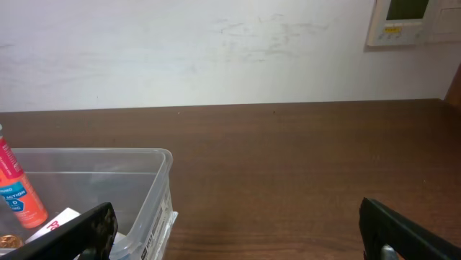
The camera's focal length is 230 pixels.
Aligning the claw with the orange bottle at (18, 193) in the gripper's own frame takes 252 mm left and 114 mm down.
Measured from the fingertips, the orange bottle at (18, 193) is 313 mm away.
